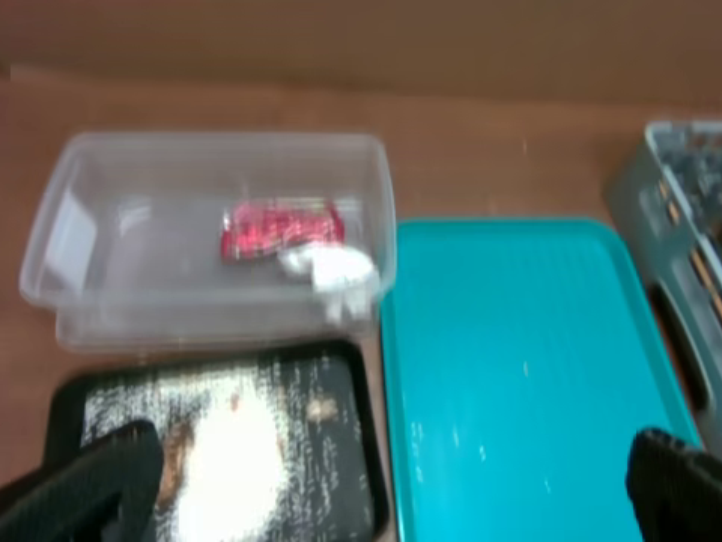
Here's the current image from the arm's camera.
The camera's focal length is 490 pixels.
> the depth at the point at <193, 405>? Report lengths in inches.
It's about 18.5 inches away.
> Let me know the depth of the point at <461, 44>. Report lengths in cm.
Somewhere near 65.0 centimeters.
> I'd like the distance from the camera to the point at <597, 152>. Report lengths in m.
0.670 meters.
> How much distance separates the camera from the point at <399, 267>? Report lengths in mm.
Approximately 554 millimeters.
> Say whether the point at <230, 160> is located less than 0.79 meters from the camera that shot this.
Yes
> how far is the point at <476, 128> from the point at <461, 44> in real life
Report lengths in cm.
Somewhere around 11.3 centimeters.
